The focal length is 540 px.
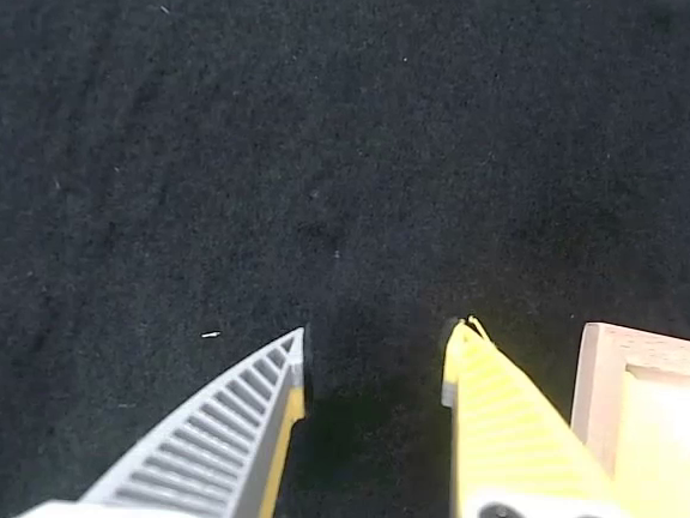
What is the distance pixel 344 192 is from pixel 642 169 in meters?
0.093

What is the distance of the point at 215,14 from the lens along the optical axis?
0.158 meters

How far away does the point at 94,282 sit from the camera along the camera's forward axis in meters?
0.143

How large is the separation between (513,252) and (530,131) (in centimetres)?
3.8

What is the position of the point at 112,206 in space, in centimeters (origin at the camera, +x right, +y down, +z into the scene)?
(-6.3, -1.4, 14.6)

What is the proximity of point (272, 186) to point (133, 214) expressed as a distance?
0.125 ft

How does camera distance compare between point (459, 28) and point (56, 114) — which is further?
point (459, 28)

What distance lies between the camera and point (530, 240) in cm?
16.2

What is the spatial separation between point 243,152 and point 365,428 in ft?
0.273

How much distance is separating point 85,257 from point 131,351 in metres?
0.028

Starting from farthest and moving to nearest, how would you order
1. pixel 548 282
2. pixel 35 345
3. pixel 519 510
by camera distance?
pixel 548 282
pixel 35 345
pixel 519 510

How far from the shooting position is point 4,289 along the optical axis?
0.139 meters

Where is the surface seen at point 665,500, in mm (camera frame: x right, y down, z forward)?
(89, 67, 152)

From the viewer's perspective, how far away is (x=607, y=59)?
17.4cm

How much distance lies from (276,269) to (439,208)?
0.166 ft

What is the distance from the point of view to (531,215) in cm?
16.3

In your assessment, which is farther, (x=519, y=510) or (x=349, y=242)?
(x=349, y=242)

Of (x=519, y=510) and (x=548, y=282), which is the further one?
(x=548, y=282)

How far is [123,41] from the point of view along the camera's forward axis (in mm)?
153

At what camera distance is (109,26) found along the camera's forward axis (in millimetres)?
153

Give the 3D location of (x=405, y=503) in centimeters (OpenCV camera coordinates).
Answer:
(1.6, 6.5, 14.6)

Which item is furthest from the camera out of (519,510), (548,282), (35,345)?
(548,282)

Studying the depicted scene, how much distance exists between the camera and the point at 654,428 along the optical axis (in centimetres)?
15.5
